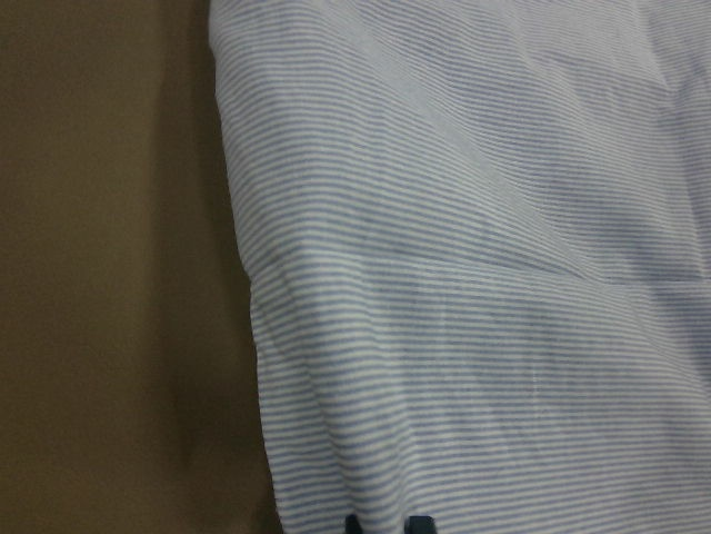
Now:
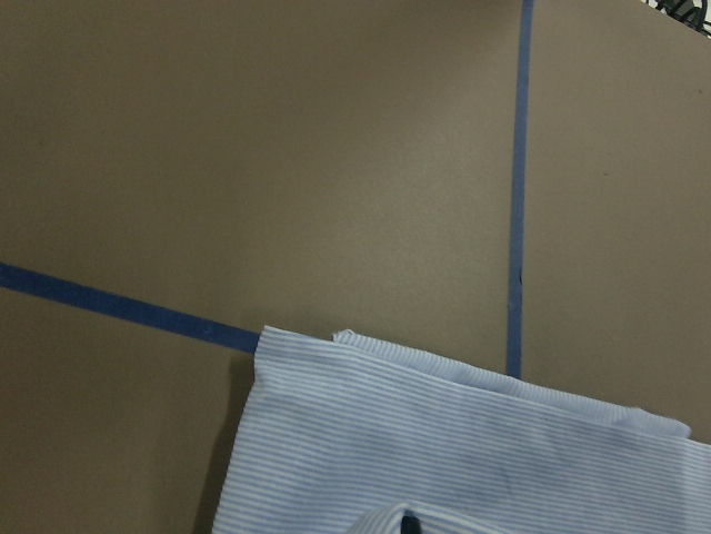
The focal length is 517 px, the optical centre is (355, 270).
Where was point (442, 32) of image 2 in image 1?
out of view
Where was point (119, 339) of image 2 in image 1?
out of view
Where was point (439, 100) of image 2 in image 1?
out of view
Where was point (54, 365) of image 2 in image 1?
out of view
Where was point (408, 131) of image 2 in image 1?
out of view
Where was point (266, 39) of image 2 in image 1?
out of view
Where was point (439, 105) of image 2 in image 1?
out of view
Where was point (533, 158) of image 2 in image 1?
out of view
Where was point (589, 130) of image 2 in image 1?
out of view
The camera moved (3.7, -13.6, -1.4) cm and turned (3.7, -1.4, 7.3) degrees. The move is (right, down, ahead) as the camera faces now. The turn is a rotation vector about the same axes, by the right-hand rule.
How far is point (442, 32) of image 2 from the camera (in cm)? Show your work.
In image 1: out of view, so can't triangulate
Depth by eye ≈ 36.7 cm
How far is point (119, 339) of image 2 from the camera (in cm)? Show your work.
In image 1: out of view, so can't triangulate
Depth by eye ≈ 22.5 cm
